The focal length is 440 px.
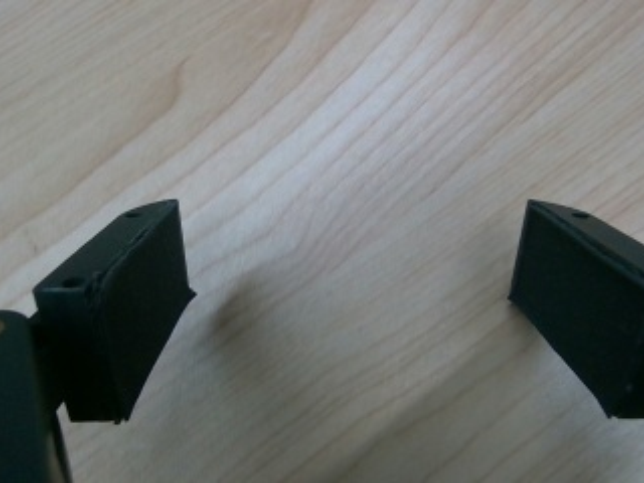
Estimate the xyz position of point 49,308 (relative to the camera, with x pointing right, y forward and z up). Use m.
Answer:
(-0.041, 0.065, -0.010)

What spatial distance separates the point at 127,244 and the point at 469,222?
3.11 inches

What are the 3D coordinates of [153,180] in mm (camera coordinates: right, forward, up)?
(-48, 125, 18)

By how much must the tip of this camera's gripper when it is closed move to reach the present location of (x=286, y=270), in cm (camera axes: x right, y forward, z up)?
(-1.4, 0.4, -1.2)

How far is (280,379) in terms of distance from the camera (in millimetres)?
103

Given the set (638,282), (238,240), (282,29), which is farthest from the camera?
(282,29)

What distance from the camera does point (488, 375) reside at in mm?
98

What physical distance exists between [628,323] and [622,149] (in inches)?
2.60

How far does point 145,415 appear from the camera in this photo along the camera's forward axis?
10.3 centimetres

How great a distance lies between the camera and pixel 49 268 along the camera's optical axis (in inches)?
4.70

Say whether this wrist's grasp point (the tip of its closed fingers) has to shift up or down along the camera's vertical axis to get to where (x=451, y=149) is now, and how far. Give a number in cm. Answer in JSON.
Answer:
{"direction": "up", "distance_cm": 2.0}

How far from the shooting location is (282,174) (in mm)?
121

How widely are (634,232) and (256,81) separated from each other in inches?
4.33

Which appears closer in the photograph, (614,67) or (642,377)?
(642,377)

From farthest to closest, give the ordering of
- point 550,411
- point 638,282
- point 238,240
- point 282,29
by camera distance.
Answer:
point 282,29
point 238,240
point 550,411
point 638,282

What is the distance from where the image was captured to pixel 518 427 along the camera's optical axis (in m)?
0.093

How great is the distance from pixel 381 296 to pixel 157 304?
0.051 metres

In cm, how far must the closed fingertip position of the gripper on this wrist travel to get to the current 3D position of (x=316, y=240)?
0.9

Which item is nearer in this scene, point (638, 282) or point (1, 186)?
point (638, 282)

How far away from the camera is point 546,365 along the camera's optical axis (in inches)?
3.81

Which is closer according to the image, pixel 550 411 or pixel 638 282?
pixel 638 282

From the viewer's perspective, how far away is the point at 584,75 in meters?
0.120

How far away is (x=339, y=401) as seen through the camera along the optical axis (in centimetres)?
9.9

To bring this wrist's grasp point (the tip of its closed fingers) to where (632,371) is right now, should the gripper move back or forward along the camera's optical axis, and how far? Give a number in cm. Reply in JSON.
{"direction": "back", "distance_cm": 4.2}

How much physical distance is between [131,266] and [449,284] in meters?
0.071

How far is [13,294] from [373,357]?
0.098 meters

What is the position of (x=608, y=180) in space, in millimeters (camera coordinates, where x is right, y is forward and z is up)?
(73, 109, 16)
